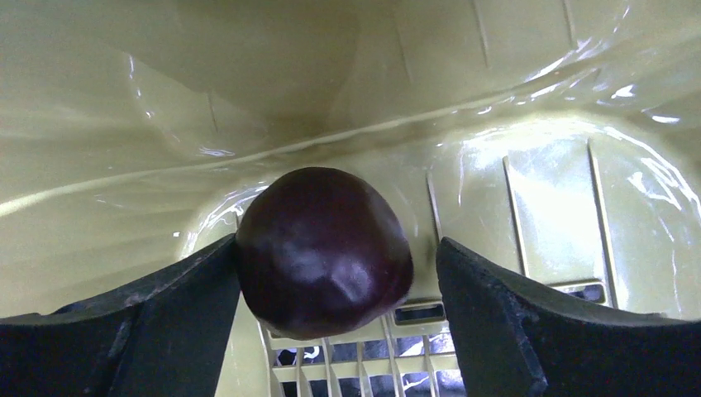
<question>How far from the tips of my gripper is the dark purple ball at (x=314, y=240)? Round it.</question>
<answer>About 4 cm</answer>
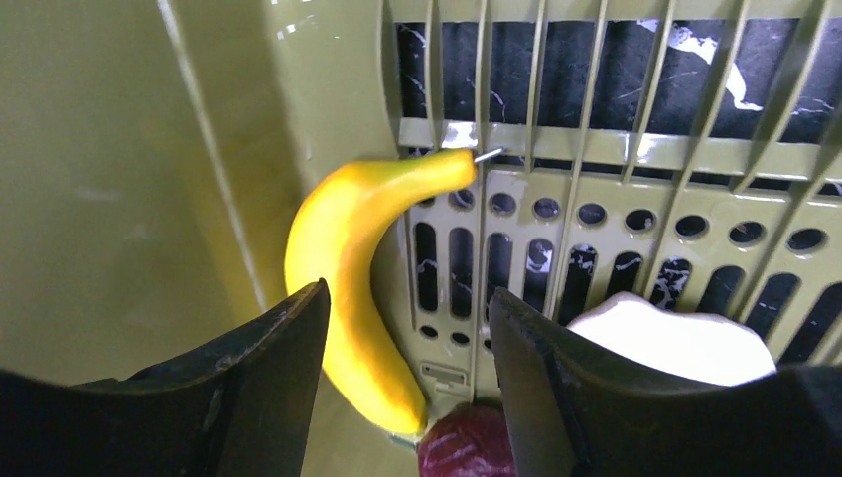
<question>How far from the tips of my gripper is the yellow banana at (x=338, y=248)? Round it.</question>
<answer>About 3 cm</answer>
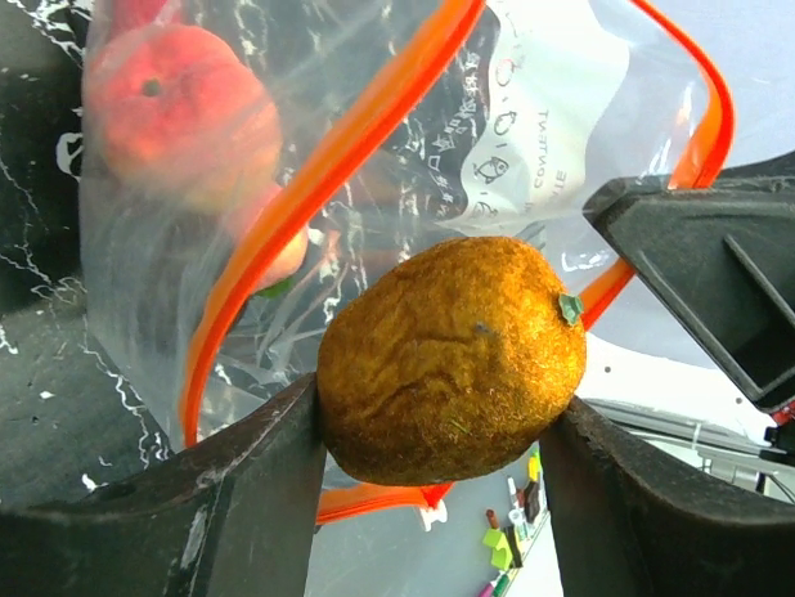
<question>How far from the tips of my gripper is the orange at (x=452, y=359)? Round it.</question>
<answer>About 4 cm</answer>
